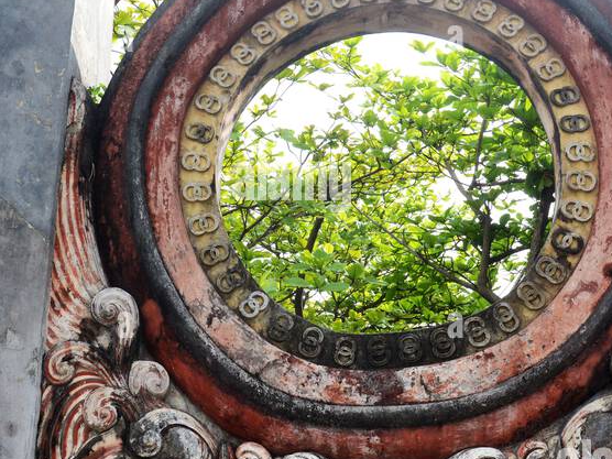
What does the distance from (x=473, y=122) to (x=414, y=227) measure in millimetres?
1480

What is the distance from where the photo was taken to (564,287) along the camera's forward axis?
508 cm

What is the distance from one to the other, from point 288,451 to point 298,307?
4.84 metres

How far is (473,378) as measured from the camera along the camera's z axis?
16.3ft

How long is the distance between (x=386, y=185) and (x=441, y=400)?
16.4 feet

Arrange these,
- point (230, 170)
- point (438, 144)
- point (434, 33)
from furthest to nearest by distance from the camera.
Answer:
point (230, 170)
point (438, 144)
point (434, 33)

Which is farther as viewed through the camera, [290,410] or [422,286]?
[422,286]

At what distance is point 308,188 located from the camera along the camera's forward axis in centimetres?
821

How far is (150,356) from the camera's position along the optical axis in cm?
512

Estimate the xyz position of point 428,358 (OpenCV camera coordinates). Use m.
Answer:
(0.61, 0.64, 5.05)

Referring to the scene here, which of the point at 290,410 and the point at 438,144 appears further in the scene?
the point at 438,144

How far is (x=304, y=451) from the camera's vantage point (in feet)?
16.0

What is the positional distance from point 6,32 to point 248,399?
2317mm

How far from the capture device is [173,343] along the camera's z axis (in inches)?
200

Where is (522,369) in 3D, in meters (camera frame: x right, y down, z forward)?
(1.05, 0.68, 4.92)

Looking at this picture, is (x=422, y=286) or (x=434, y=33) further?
(x=422, y=286)

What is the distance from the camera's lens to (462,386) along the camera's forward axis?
494 cm

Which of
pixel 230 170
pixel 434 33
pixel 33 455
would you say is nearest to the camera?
pixel 33 455

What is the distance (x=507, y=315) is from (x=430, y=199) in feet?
20.1

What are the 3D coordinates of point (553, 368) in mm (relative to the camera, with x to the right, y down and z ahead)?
(1185, 666, 4866)

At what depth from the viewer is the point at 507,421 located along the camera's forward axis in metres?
4.85

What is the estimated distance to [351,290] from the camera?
374 inches

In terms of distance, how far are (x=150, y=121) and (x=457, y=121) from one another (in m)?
3.90
